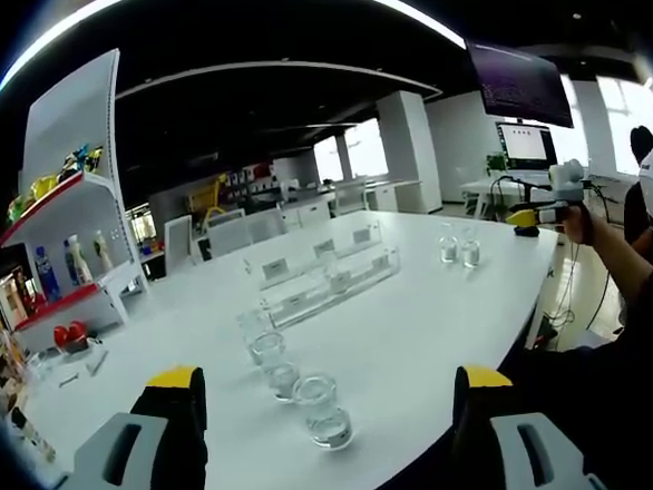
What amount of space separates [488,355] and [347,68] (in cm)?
371.9

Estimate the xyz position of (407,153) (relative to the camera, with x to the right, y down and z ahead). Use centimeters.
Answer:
(157.0, -181.2, 418.7)

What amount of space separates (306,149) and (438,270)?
580.5cm

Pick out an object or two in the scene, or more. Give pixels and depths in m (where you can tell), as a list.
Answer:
- white table [434, 320]: 0.348 m
- monitor [526, 152]
- clear acrylic reagent rack [328, 283]

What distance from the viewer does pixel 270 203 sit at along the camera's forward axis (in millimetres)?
5579

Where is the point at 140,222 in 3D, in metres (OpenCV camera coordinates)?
(-4.302, -0.590, 4.213)

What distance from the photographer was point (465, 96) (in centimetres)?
365.5

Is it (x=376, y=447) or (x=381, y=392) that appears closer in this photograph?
(x=376, y=447)

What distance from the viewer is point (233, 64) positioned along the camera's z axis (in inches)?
80.21

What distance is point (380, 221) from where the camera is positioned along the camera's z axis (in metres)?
1.146

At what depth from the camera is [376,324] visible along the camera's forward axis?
378 mm

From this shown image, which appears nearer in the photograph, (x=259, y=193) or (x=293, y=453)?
(x=293, y=453)

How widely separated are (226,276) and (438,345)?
75.1 cm

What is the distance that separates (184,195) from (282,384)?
5.830 metres

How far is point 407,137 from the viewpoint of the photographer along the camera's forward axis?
4.036 m

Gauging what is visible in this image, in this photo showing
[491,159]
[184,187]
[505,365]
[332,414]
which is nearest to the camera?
[332,414]

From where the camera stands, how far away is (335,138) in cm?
555.3

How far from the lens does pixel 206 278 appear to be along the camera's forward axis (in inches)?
32.91
